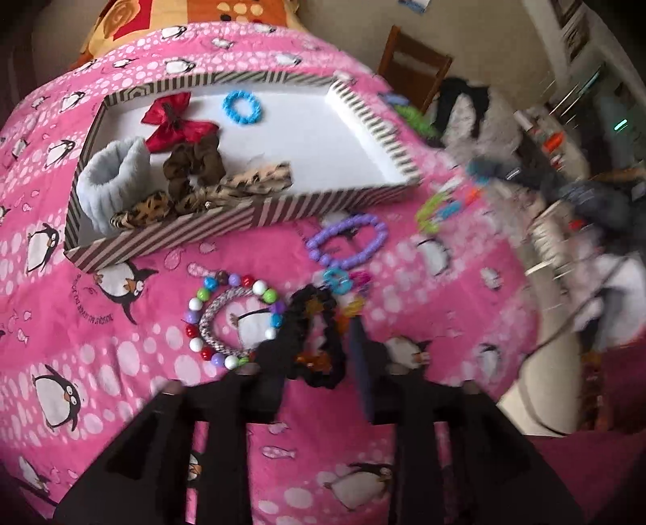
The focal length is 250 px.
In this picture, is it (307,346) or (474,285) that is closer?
(307,346)

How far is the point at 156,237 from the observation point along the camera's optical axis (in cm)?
14.2

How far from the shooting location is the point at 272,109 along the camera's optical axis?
0.892 ft

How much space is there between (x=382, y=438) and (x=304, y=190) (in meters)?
0.23

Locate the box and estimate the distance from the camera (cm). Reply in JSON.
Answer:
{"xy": [242, 218], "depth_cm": 17.2}

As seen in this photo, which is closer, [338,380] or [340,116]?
[338,380]

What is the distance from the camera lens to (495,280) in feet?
0.93

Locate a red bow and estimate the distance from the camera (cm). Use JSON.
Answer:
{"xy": [174, 121], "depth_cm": 19.4}

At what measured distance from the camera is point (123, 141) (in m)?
0.14

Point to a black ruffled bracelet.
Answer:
[323, 364]

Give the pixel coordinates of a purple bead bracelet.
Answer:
(347, 242)

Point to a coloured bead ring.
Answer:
[230, 319]

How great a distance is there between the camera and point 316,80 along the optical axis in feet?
0.98

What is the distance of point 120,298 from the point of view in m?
0.14

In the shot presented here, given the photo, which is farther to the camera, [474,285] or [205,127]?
[474,285]

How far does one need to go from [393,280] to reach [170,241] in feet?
0.62

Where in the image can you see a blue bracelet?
(241, 107)

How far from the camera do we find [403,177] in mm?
263

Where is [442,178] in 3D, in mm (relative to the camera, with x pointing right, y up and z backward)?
(191, 135, -340)

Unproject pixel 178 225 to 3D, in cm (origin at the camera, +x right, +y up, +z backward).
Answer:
(-9.3, 2.6, -14.3)

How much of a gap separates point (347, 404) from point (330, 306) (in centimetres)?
7.5

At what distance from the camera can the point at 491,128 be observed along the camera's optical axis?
1.10m

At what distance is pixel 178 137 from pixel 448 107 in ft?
4.59
